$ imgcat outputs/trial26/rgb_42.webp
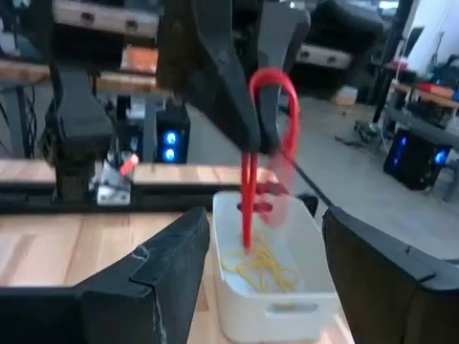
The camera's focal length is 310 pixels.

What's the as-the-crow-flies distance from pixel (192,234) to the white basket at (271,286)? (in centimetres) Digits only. 36.8
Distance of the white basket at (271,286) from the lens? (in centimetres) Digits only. 41.7
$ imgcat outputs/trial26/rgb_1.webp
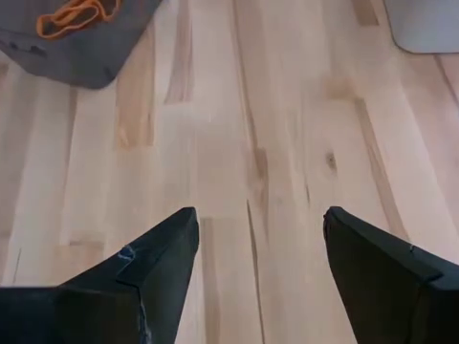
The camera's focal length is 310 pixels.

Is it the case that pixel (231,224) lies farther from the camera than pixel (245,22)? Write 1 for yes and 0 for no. 0
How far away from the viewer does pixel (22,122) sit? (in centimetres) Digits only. 34.0
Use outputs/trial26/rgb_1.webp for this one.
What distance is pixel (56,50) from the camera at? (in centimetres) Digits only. 29.2
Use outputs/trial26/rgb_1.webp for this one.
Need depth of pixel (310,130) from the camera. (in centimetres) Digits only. 30.8
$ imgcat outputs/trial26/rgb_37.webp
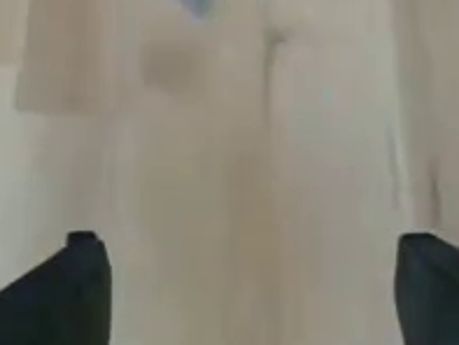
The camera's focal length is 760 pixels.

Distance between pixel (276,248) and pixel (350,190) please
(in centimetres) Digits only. 3.2
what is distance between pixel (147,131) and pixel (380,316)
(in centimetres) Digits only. 9.5
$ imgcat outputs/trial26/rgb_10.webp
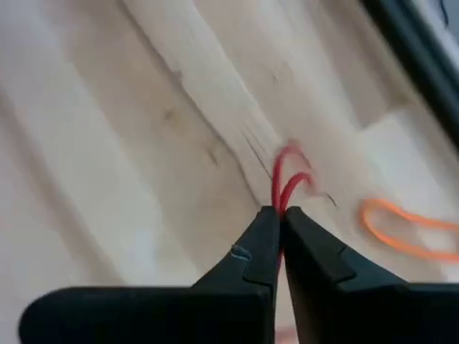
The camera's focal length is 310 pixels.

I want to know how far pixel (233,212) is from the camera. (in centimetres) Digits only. 19.3
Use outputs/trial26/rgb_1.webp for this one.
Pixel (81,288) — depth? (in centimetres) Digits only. 5.7
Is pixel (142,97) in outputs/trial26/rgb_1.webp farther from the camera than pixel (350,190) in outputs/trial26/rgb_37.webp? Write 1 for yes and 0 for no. 1
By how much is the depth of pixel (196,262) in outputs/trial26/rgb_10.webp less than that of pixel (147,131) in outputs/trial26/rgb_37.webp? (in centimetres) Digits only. 6.4
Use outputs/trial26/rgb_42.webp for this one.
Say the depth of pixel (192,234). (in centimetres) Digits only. 8.2
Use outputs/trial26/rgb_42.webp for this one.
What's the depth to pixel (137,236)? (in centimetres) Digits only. 47.2
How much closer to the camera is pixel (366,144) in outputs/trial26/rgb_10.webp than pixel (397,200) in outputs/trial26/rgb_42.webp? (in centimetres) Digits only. 248.3
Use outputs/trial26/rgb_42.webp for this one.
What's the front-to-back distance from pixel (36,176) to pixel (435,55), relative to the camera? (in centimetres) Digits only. 313.6
